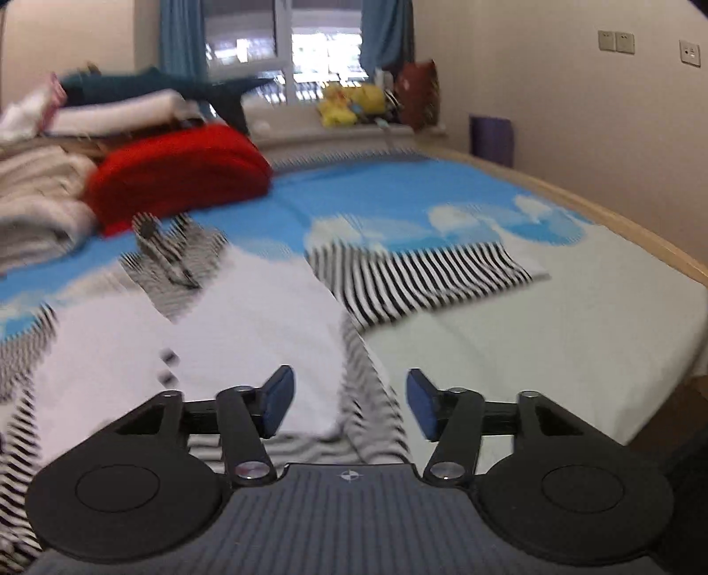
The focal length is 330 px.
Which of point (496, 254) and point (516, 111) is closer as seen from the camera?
point (496, 254)

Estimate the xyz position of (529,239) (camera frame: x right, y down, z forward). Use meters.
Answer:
(0.394, -0.128, 0.649)

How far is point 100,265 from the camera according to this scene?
2.114ft

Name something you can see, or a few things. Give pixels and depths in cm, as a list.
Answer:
- wall [598, 132]: 89.9 cm

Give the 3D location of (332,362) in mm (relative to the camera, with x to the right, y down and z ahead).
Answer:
(-20, 72, 361)

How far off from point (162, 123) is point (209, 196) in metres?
0.308

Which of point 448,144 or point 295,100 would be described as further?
point 295,100

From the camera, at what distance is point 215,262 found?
58.0 centimetres

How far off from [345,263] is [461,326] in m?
0.215

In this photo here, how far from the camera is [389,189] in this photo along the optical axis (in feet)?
3.203

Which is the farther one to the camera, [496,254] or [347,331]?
[496,254]

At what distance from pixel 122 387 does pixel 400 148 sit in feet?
5.197

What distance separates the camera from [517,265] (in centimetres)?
53.9

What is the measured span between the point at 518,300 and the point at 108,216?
1076 mm

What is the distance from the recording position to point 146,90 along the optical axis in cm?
79.4

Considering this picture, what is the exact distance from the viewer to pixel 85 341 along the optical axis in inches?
15.73

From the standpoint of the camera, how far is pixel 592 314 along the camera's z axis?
0.415 meters

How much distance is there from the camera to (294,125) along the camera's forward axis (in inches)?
56.15
